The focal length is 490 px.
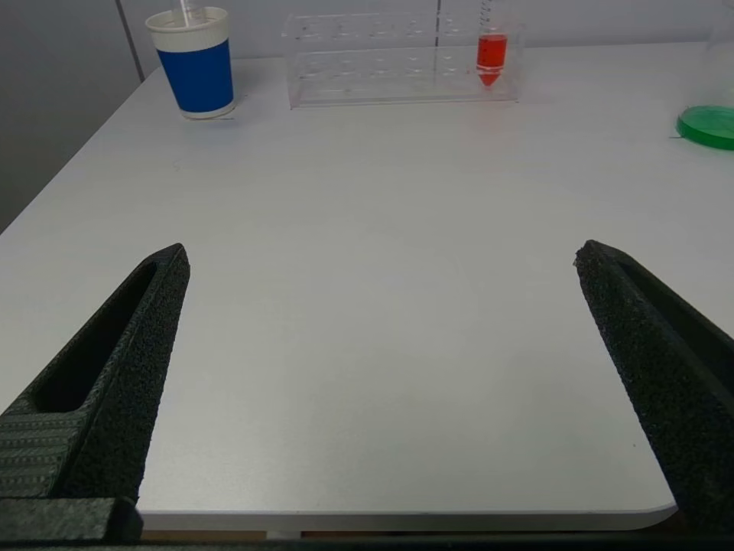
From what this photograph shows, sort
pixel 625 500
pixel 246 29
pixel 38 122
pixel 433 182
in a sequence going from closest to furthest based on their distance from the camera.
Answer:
pixel 625 500, pixel 433 182, pixel 246 29, pixel 38 122

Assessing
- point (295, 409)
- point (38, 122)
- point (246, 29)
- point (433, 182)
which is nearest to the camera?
point (295, 409)

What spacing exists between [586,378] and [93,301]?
0.297 m

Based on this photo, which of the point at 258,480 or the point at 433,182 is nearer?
the point at 258,480

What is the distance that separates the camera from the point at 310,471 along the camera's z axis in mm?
223

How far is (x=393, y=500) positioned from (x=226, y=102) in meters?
0.438

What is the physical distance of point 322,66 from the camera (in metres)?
0.525

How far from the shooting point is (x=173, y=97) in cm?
56.0

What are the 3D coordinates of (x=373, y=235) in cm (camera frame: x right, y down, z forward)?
(0.4, -2.9, 35.3)

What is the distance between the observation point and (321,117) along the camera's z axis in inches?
19.78

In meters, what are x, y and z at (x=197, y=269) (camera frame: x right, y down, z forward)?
(-0.116, -0.004, 0.332)

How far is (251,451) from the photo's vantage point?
0.232 metres

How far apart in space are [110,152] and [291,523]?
0.401 metres

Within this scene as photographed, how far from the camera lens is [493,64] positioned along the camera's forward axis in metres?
0.498

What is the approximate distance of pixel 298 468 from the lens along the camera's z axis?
225mm

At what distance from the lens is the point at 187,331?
11.41 inches

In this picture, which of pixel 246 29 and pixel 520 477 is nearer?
pixel 520 477

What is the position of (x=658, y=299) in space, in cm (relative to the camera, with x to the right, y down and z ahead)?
(5.8, 0.5, 10.0)

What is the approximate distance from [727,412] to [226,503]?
0.197 metres

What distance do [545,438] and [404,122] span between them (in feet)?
1.123

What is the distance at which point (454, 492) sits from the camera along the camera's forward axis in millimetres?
215

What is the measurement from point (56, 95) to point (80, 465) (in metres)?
0.875

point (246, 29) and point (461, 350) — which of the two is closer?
point (461, 350)
